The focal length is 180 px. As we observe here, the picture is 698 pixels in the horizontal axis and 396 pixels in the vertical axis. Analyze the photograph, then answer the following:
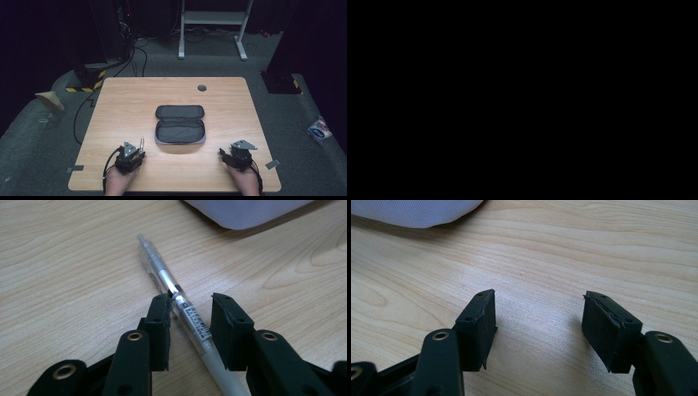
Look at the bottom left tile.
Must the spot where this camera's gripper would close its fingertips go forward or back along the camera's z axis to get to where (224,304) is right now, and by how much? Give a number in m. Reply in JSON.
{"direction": "back", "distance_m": 0.032}

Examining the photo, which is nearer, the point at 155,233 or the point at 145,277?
the point at 145,277

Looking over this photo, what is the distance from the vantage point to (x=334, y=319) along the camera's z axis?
0.368 ft

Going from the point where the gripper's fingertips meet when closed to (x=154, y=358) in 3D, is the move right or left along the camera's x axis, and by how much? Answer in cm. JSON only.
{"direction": "left", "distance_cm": 1.7}

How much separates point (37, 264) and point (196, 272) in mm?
123

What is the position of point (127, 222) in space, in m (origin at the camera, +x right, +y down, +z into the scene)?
(-0.041, -0.068, 0.158)

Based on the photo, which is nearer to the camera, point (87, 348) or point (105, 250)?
point (87, 348)

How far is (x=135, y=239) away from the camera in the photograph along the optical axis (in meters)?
0.148

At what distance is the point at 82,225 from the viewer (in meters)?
0.157

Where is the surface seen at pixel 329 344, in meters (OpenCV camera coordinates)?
(0.093, 0.027, 0.105)

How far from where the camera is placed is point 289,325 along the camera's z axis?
0.111 meters

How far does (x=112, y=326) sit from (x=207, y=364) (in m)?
0.062

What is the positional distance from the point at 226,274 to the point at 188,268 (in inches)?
1.10

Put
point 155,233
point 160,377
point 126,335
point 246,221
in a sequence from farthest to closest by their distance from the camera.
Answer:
1. point 155,233
2. point 246,221
3. point 160,377
4. point 126,335

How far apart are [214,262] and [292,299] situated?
0.059 metres

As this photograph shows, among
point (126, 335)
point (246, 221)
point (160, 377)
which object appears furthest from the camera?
point (246, 221)

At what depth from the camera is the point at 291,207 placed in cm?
12.6

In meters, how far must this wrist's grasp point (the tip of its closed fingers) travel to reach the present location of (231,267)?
0.049

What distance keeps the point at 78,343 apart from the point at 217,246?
0.122 metres

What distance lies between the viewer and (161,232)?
152 mm

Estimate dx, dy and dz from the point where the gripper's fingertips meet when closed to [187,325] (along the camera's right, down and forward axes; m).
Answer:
(-0.002, 0.007, -0.022)

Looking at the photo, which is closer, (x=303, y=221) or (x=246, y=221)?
(x=246, y=221)

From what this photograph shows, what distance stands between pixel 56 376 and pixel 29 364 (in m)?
0.068

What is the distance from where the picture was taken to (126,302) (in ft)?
0.394

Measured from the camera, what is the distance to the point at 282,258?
0.136m

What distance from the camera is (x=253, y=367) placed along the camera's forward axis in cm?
6.7

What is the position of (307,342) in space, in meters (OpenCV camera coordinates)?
(0.081, 0.027, 0.106)
